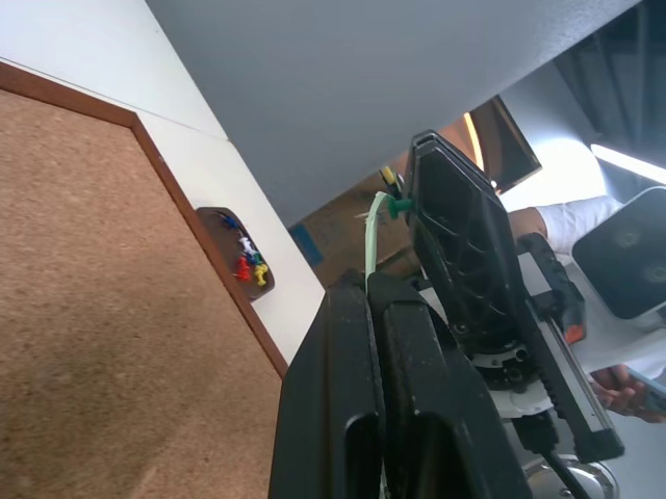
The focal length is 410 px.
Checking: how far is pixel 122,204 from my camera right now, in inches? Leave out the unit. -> 9.2
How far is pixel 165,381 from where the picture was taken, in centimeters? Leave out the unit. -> 18.9
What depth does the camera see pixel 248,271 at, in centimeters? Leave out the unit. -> 34.6
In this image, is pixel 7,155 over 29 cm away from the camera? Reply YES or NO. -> NO
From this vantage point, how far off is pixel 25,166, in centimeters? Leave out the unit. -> 18.3
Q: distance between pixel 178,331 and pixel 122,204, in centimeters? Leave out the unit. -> 8.2
